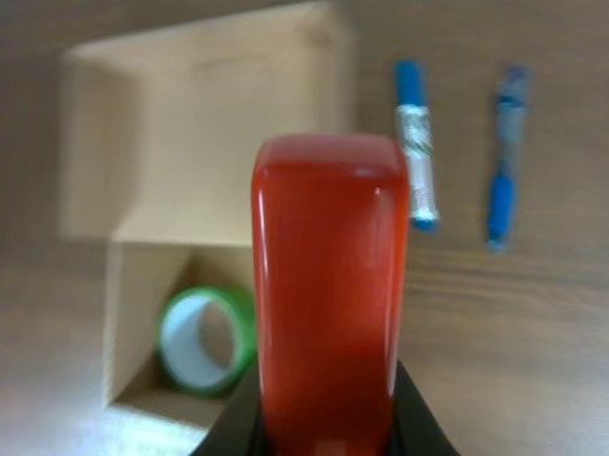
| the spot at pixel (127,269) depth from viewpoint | 34.3 cm. |
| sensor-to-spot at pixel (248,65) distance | 29.0 cm. |
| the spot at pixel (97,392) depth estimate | 47.3 cm. |
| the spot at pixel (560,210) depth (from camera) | 29.7 cm. |
